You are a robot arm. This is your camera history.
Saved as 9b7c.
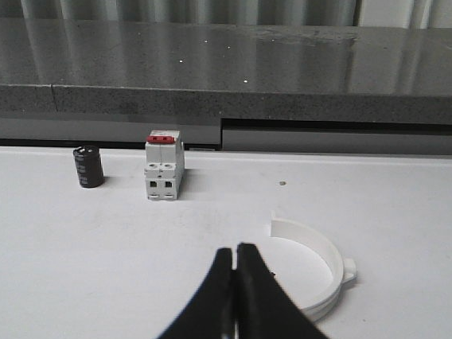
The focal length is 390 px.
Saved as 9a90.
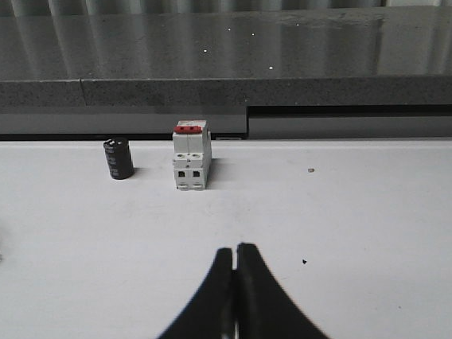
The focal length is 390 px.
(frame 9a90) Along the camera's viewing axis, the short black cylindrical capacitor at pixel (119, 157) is 48.2 cm out.
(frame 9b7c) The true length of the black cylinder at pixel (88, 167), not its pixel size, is 5.3 cm.
